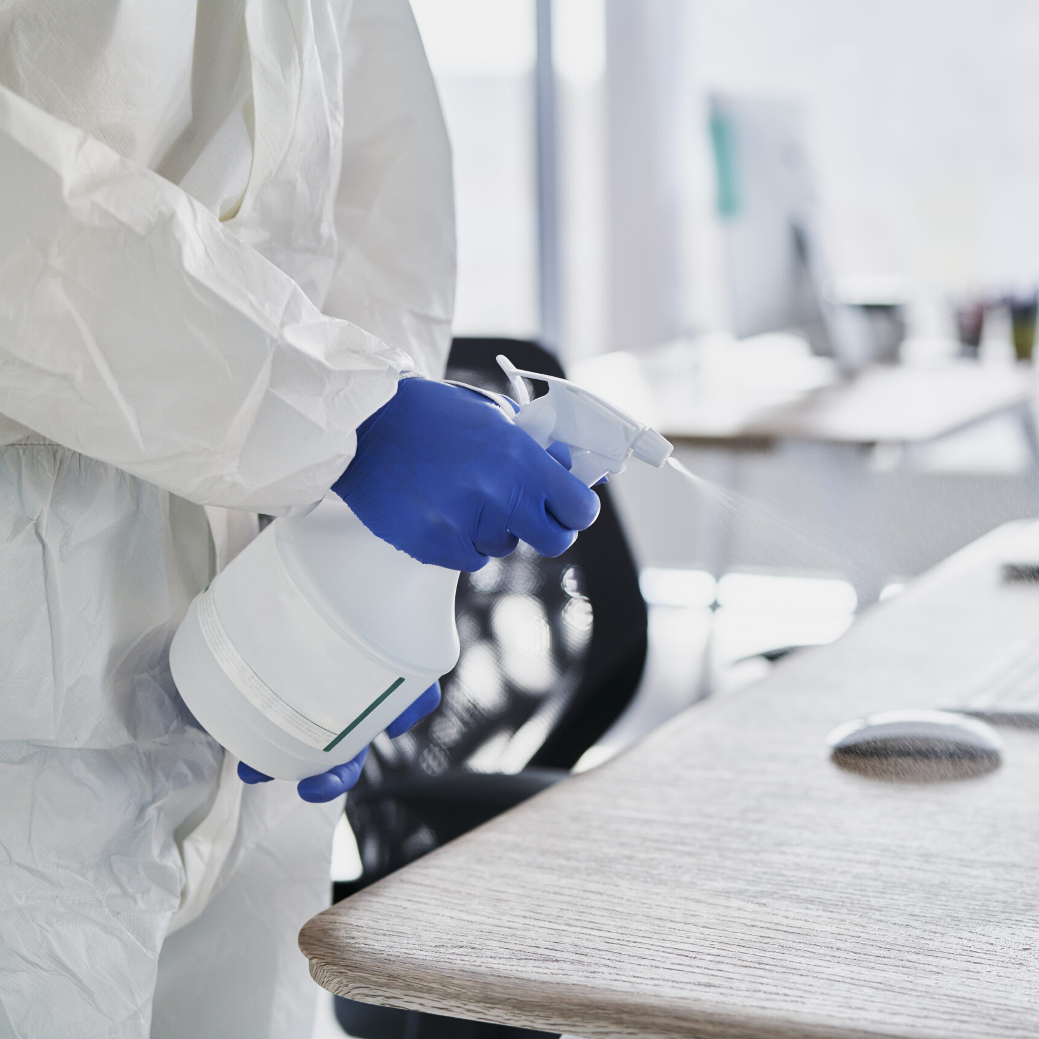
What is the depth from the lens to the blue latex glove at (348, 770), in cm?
108.5
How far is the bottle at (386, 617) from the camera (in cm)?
102.8
